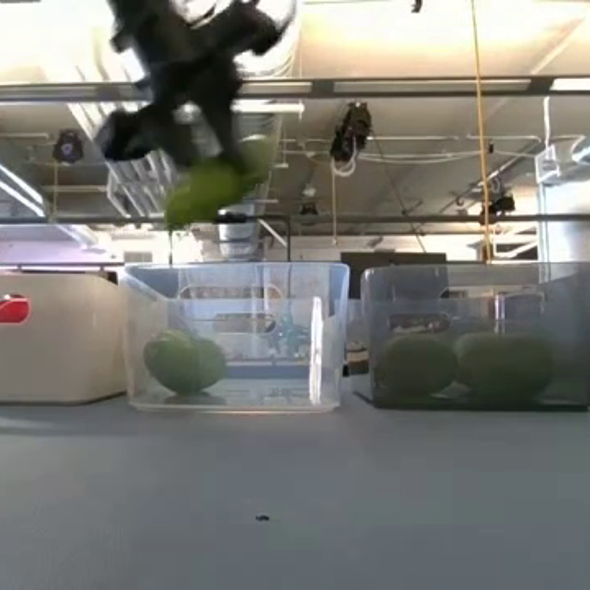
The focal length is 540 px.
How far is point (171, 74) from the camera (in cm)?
44.5
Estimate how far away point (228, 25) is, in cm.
37.8
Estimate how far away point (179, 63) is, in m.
0.42
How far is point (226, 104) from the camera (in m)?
0.44
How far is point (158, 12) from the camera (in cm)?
42.6
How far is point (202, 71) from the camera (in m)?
0.42
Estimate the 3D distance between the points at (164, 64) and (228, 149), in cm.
8.2
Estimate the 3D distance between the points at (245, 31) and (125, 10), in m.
0.11
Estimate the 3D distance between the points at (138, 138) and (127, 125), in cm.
3.7
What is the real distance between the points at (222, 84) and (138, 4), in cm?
9.2
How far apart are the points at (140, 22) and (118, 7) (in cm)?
2.5
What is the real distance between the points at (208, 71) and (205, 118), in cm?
3.5
